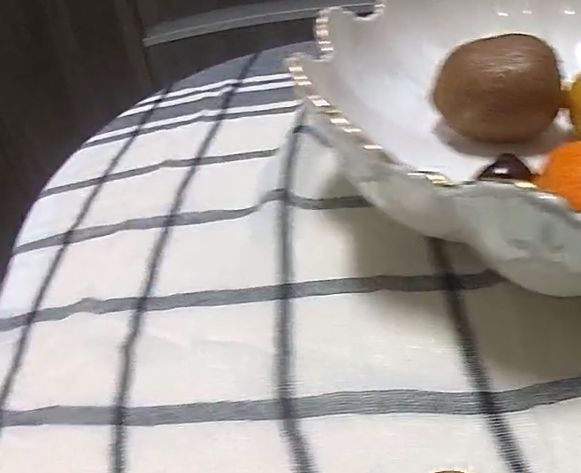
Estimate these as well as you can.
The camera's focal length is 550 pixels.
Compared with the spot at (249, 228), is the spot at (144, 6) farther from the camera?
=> yes
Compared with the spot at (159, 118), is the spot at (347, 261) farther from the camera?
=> no
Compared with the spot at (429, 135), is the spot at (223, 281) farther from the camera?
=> no
